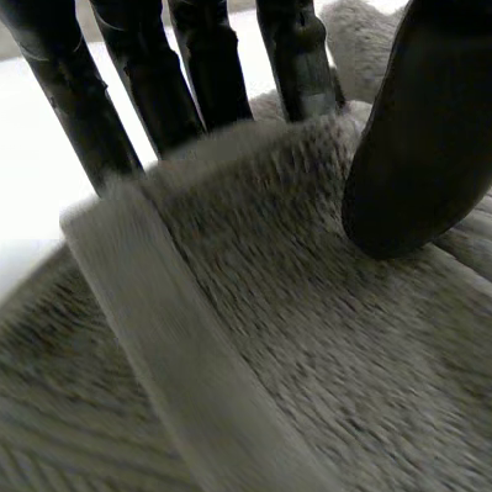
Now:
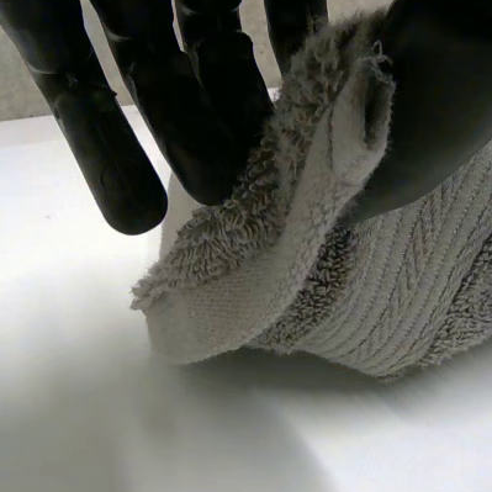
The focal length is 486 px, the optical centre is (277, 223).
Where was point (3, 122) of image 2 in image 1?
out of view
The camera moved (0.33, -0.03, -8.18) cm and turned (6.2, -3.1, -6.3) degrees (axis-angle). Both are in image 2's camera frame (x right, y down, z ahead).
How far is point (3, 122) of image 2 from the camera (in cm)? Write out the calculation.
Match in image 1: out of view, so can't triangulate
Depth ~ 60.7 cm
